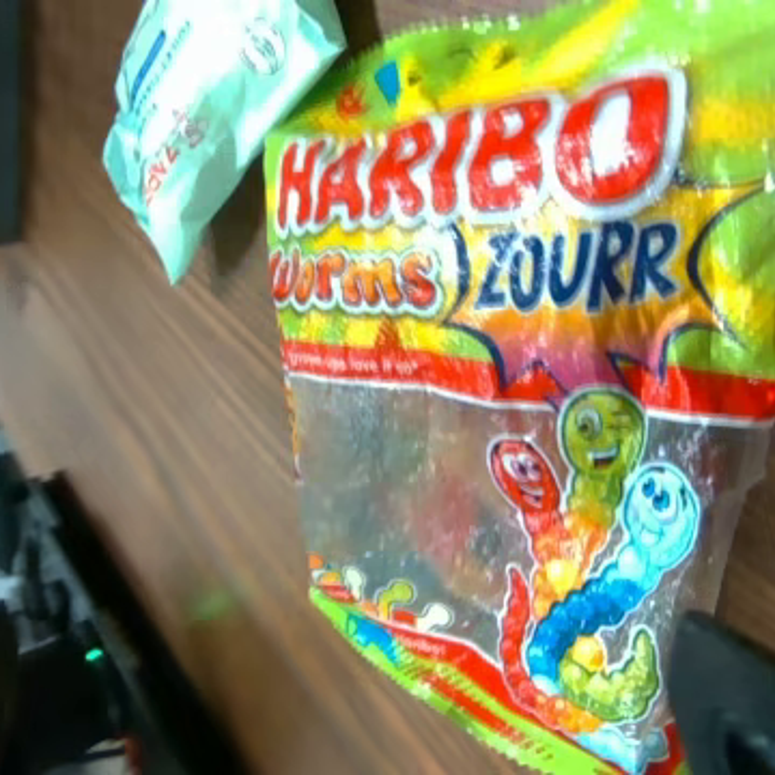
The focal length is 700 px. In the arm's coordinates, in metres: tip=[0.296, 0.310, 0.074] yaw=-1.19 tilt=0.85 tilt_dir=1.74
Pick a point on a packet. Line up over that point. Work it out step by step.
Packet: pixel (543, 173)
Spot straight below the gripper: (583, 508)
Error right in the picture ~ -0.011 m
Error up in the picture ~ 0.061 m
Picture right, in the arm's axes = (cos(yaw), sin(yaw)) = (cos(-1.19), sin(-1.19)) = (0.372, -0.928)
Picture up, in the arm's axes = (-sin(yaw), cos(yaw)) = (0.928, 0.372)
Move = error right * picture right + error up * picture up = -0.011 * (0.372, -0.928) + 0.061 * (0.928, 0.372) = (0.053, 0.033) m
New position = tip + move = (0.296, 0.310) + (0.053, 0.033) = (0.349, 0.343) m
Distance to move = sqrt(0.053**2 + 0.033**2) = 0.062 m
Lined up to begin with (within 0.02 m)? 0.062 >= 0.02, so no
